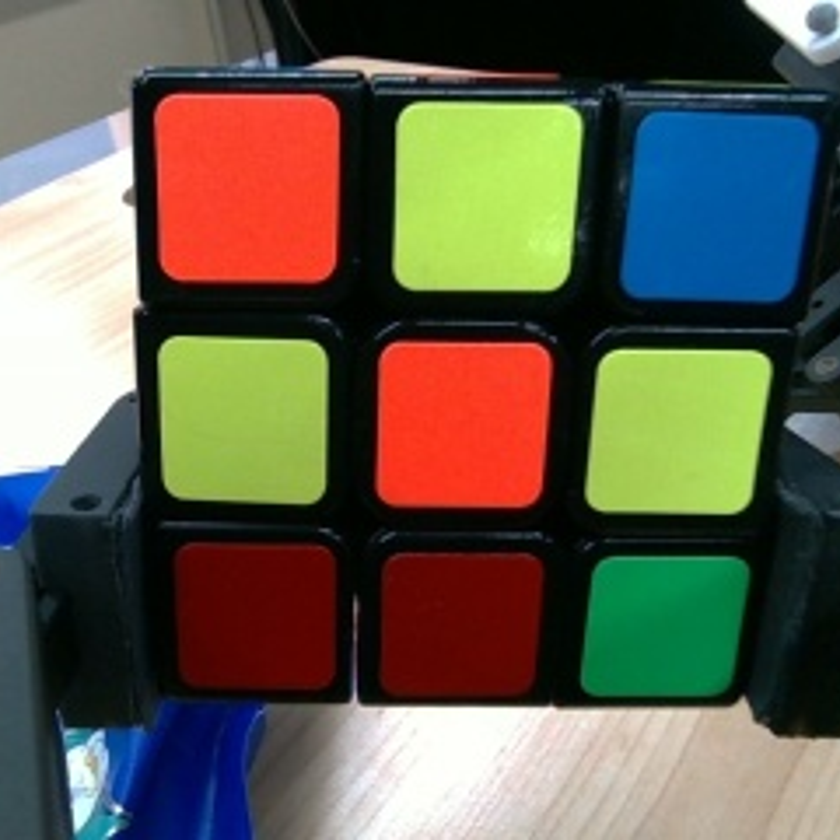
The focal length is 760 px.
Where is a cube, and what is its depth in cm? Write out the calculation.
Pixel: (460, 404)
Edge pixels: (138, 384), (782, 392)
Size in pixels = sqrt((782 - 138)^2 + (392 - 384)^2) = 644 px
Real size ≈ 6.1 cm
Depth = focal length * real size / size in pixels = 760 * 6.1 / 644 = 7.2 cm
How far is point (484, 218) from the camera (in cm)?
6.8
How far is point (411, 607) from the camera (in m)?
0.078
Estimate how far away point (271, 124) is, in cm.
6.6
